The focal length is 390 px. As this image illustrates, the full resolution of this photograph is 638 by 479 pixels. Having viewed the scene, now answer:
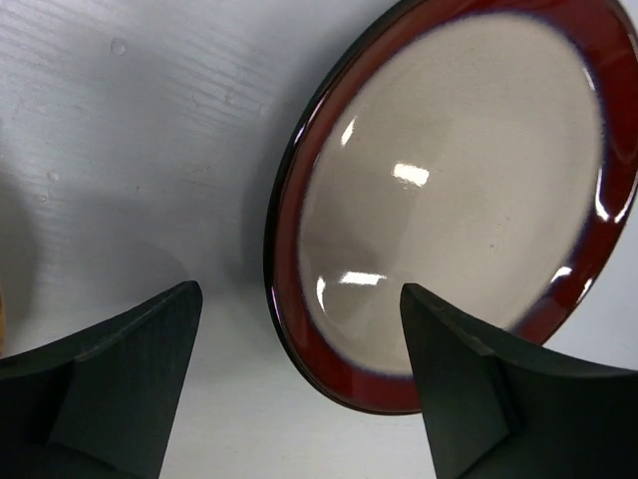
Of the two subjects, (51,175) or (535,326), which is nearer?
(51,175)

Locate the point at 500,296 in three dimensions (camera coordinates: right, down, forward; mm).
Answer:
(108, 30, 226)

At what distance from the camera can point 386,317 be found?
199 millimetres

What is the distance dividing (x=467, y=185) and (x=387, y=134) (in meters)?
0.054

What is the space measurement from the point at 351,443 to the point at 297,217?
152mm

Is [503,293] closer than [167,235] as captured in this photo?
No

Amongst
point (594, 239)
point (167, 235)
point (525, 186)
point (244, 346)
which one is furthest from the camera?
point (594, 239)

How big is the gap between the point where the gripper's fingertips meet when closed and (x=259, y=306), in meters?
0.027

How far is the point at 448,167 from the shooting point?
0.582 feet

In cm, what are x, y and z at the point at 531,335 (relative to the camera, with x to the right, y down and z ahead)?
(12.6, 5.2, 22.4)

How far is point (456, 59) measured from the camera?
158 mm

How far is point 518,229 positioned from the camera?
0.212 meters

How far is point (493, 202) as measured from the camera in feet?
0.646

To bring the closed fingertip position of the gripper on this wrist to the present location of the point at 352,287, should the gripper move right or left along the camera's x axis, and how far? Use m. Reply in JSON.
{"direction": "right", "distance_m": 0.023}

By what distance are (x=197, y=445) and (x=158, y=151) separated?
138 millimetres

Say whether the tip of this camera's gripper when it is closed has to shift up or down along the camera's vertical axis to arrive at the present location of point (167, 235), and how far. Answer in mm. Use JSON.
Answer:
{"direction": "up", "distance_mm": 21}

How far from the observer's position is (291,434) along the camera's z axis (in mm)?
205

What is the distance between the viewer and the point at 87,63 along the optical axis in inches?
4.40

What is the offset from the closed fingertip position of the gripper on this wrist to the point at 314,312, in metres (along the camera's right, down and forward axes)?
(0.005, 0.013, 0.025)

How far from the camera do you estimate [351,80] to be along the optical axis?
13.4 centimetres

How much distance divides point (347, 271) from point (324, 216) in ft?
0.101

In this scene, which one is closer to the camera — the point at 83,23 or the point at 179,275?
the point at 83,23

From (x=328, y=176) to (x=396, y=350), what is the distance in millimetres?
107

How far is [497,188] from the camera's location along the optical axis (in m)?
0.195

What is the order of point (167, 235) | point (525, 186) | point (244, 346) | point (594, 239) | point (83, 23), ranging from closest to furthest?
point (83, 23)
point (167, 235)
point (244, 346)
point (525, 186)
point (594, 239)

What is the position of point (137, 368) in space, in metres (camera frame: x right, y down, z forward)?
(-0.045, 0.031, 0.098)

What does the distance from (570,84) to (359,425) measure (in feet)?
0.686
